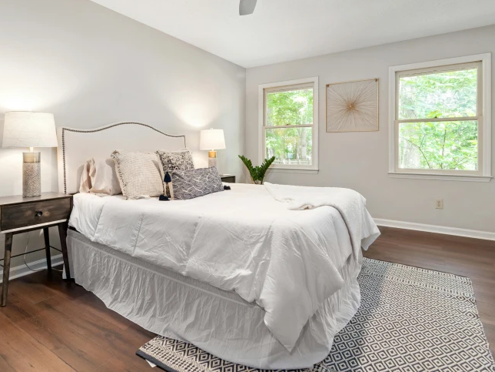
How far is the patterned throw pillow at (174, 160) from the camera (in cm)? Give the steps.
Endpoints: (160, 161), (192, 159)
Physical span ≈ 31.6 cm
Apparent span = √((192 − 160)² + (161 − 159)²) = 32 px
Focal length ≈ 310 px
Depth = focal length × physical span / apparent span = 310 × 31.6 / 32 = 306.1 cm
